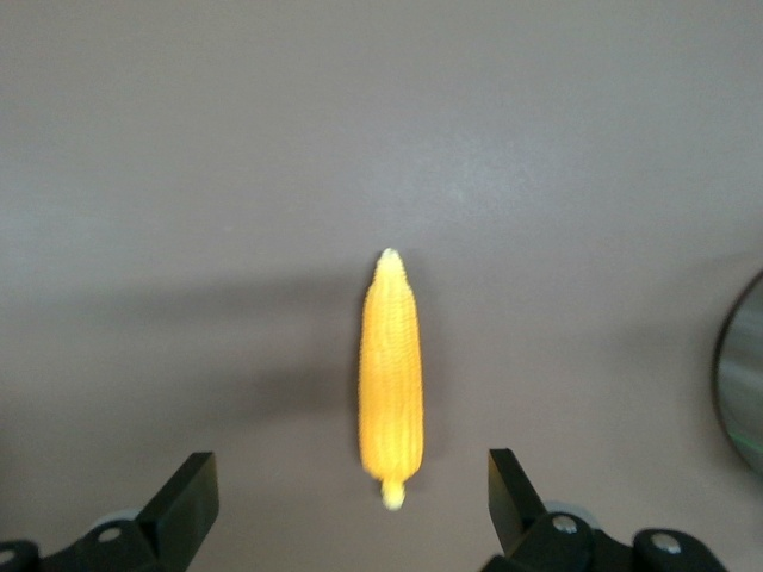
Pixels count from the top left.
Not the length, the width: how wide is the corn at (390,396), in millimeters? 46 millimeters
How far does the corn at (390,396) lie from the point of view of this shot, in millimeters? 338 millimeters
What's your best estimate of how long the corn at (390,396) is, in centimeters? 20.7 centimeters
